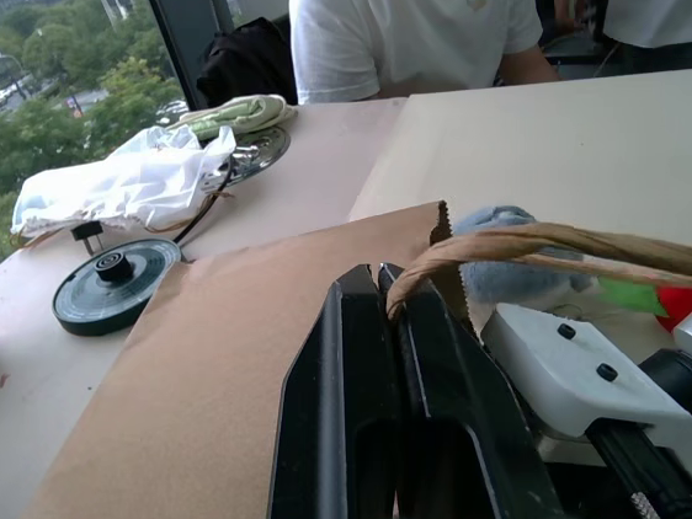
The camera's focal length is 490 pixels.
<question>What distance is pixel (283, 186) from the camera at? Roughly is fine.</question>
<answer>53cm</answer>
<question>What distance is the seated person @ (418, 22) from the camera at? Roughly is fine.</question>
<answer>76cm</answer>
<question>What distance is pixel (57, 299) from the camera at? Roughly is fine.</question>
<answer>41cm</answer>
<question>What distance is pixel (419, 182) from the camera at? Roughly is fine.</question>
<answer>48cm</answer>
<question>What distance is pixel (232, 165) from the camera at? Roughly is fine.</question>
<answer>55cm</answer>
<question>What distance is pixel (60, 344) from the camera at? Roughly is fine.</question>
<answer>38cm</answer>
